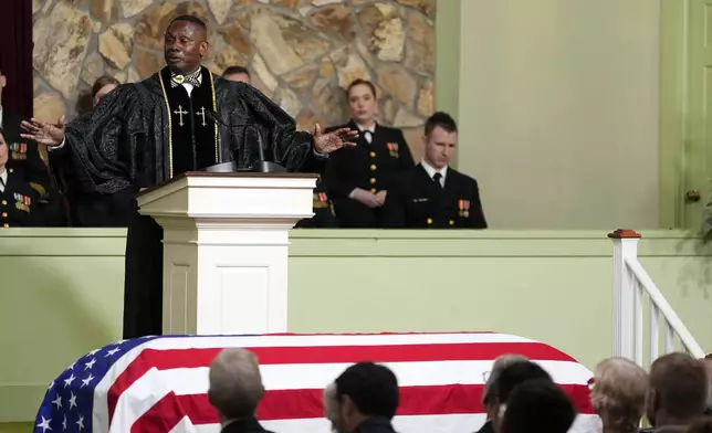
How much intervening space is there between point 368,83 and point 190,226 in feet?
24.2

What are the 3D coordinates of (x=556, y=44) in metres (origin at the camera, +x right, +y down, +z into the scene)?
(1.39, -1.19, 20.66)

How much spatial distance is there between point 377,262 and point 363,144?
3385 millimetres

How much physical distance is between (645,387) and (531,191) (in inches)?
489

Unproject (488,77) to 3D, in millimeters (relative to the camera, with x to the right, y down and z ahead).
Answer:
(921, -967, 20797)

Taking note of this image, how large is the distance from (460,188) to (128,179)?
5.07 meters

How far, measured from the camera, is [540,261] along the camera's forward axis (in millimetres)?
15844

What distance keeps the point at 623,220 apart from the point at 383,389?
41.7 ft

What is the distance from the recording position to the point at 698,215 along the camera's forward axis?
781 inches

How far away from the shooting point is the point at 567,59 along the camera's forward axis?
67.7 ft

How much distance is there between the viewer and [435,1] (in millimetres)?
21109

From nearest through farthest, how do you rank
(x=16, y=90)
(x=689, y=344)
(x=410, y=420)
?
(x=410, y=420), (x=689, y=344), (x=16, y=90)

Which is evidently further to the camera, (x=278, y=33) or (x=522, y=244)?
(x=278, y=33)

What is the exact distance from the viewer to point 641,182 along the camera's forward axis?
20344 millimetres

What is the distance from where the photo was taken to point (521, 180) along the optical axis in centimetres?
2062

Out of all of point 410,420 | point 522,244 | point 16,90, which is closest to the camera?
point 410,420

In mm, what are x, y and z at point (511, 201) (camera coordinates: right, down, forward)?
(1076, -103, 20672)

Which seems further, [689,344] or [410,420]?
[689,344]

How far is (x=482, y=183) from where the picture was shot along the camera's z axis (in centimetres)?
2066

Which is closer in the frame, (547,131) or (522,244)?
(522,244)

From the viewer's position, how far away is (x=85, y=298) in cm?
1487

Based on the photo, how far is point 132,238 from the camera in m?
12.7

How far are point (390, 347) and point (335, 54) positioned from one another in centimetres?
1029
